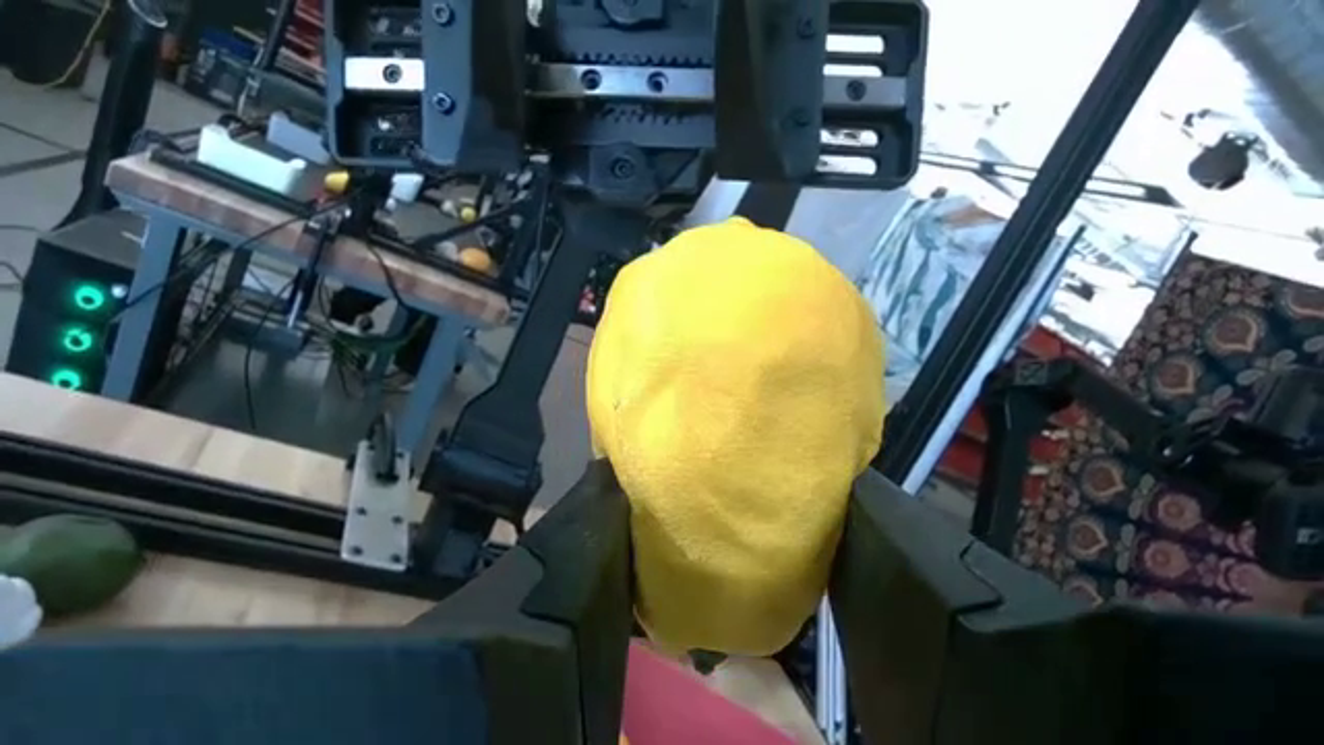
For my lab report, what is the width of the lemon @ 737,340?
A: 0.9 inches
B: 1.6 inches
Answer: B
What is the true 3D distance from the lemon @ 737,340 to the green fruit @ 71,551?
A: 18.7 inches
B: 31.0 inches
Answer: A
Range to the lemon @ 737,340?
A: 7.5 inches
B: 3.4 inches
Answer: B
